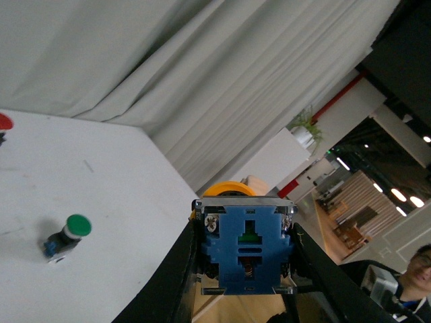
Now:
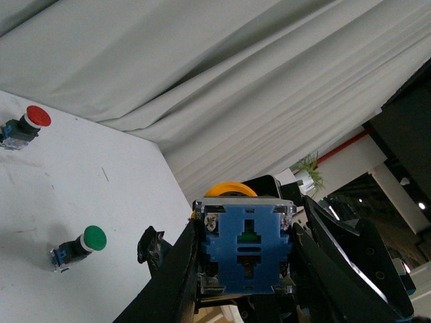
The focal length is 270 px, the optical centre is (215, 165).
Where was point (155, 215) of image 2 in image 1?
[149, 196]
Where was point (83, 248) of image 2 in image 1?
[69, 237]
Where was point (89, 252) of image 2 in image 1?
[77, 239]
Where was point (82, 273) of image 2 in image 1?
[78, 260]
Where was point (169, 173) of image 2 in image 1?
[159, 154]
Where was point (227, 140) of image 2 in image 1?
[211, 111]
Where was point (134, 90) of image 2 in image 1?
[97, 77]
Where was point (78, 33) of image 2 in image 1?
[15, 29]
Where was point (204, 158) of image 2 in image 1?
[192, 133]
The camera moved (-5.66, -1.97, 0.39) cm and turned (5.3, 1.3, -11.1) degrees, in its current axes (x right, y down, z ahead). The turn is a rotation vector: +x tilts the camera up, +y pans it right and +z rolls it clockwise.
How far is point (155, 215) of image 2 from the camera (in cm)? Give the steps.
In image 1: (149, 196)
Lens distortion: small
Without the rotation = (149, 196) rotated by (-5.3, -1.3, 11.1) degrees = (134, 208)
Disparity in x = 134 - 155 = -21 px
Pixels from centre = 134 - 215 = -81 px
Depth = (focal length * move right - pixels from centre * move ahead) / disparity = (270 * (-5.66) - (-81) * 0.39) / (-21) = (-1528.2 - (-31.59)) / (-21) = -1496.61 / (-21) = 71.3 cm
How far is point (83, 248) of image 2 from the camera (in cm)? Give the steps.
In image 1: (69, 237)
Lens distortion: small
Without the rotation = (69, 237) rotated by (-5.3, -1.3, 11.1) degrees = (43, 234)
Disparity in x = 43 - 83 = -40 px
Pixels from centre = 43 - 215 = -172 px
Depth = (focal length * move right - pixels from centre * move ahead) / disparity = (270 * (-5.66) - (-172) * 0.39) / (-40) = (-1528.2 - (-67.08)) / (-40) = -1461.12 / (-40) = 36.5 cm
